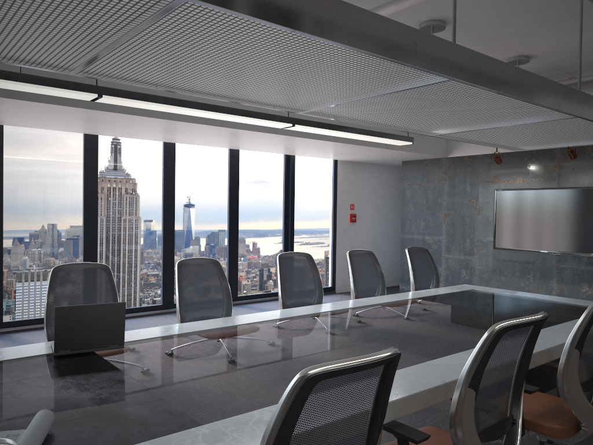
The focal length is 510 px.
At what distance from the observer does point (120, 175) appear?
7.28 m

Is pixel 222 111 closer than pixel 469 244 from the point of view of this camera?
Yes

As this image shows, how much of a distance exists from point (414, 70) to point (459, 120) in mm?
1613

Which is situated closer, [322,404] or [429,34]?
[322,404]

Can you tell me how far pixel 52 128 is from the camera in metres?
6.38

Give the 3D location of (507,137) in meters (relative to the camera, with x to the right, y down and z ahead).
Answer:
(2.08, -0.84, 5.06)

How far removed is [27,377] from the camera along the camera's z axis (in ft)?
8.01

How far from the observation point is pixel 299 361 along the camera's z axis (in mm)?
2759

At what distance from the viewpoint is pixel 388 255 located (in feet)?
35.6

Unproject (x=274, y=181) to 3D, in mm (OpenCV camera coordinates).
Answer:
(-381, -727, 9018)

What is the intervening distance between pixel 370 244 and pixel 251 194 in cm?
305

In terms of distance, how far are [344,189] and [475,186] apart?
2.50 meters

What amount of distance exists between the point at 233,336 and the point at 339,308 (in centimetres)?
125

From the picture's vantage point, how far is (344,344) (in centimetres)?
314

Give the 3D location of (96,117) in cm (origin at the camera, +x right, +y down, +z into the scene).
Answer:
(-215, -113, 553)

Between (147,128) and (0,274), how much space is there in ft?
8.43

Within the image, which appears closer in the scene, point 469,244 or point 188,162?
point 188,162

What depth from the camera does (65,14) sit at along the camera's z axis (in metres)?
2.02

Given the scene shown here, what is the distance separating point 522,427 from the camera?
108 inches

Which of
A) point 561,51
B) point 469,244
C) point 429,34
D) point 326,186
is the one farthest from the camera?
point 326,186

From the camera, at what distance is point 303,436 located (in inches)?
58.8

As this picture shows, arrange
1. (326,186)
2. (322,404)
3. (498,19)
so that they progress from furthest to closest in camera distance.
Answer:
(326,186) → (498,19) → (322,404)

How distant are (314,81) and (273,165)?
601 centimetres
